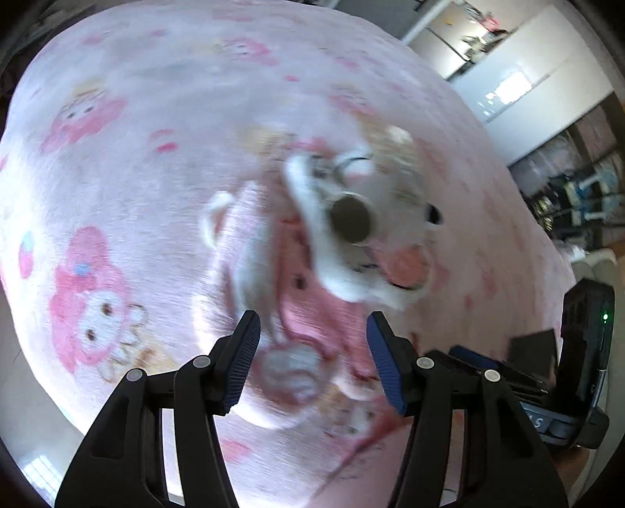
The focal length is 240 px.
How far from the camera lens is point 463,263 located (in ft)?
0.91

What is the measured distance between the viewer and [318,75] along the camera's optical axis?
260 mm

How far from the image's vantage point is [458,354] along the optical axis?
18.7 cm

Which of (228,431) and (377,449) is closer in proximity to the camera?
(228,431)

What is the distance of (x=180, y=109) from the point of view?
152 millimetres

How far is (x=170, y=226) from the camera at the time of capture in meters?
0.13

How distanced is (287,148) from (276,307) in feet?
0.44

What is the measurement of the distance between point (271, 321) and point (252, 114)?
6.89 inches

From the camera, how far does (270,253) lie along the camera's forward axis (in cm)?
14.4

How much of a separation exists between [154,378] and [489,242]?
497 mm

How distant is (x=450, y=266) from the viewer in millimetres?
258

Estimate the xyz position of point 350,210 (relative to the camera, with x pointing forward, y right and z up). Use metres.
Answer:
(0.176, 0.029, 0.034)

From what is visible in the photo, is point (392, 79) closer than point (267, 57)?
No

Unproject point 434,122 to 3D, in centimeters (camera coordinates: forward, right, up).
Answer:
(42.5, 27.4, 29.4)

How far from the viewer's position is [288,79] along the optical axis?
0.747 ft

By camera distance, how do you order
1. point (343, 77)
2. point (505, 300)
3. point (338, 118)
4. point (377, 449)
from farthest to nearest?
point (505, 300)
point (343, 77)
point (338, 118)
point (377, 449)

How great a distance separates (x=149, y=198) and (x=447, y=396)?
178mm
